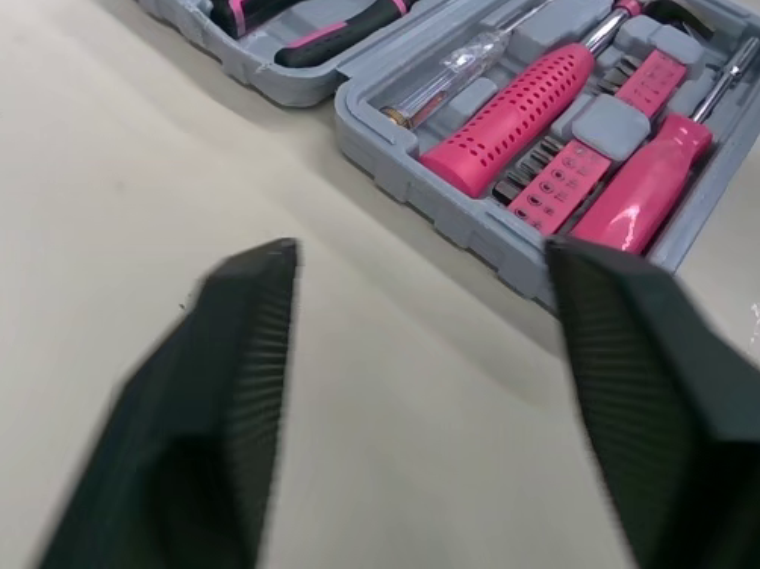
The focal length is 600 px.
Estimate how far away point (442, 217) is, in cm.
17.5
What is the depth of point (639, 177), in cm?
18.7
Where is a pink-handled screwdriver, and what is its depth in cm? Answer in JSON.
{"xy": [639, 197], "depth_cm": 18.0}
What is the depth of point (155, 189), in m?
0.174
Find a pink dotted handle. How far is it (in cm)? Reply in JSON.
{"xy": [477, 152], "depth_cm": 18.7}
